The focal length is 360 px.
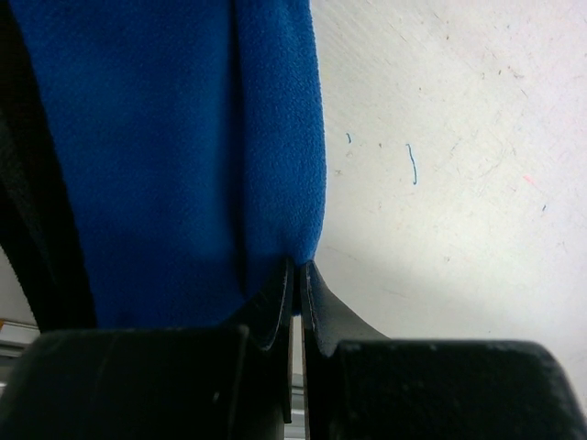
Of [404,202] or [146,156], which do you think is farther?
[404,202]

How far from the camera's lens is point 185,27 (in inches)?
5.02

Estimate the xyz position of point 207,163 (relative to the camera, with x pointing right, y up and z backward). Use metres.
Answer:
(-0.037, 0.025, -0.142)

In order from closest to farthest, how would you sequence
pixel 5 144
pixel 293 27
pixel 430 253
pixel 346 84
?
pixel 5 144 < pixel 293 27 < pixel 346 84 < pixel 430 253

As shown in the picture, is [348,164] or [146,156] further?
[348,164]

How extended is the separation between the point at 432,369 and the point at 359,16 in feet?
0.562

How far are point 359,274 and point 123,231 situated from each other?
0.125m

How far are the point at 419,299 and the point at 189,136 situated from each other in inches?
6.83

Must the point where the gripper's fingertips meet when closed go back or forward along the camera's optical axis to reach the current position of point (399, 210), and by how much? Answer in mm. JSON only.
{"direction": "forward", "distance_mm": 56}

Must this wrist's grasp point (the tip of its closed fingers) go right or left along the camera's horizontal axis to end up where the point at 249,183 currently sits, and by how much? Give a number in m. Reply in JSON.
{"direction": "left", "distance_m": 0.019}

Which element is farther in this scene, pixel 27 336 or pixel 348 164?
pixel 348 164

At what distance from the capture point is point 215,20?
13.1 cm

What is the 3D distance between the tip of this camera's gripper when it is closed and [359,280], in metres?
0.068

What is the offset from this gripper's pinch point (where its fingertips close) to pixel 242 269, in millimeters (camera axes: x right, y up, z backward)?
(-24, -1, -6)

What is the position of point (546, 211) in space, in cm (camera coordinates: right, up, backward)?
(18.3, 1.1, -26.7)

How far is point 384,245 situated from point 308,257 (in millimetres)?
75

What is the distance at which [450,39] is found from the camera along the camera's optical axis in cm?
18.8

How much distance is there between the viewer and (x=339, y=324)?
82 millimetres

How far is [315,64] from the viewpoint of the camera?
0.463ft

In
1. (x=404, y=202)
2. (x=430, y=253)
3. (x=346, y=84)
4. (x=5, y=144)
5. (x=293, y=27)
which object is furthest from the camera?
(x=430, y=253)

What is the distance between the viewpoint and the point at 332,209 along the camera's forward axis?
0.186 meters

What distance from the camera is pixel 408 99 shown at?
0.187m

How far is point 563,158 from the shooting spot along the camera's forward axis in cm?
25.8

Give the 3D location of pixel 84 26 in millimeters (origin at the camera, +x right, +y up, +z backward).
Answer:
(-70, 65, -116)

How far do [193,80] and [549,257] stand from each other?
0.294 meters

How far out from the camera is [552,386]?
31 mm

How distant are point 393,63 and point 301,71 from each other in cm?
6.4
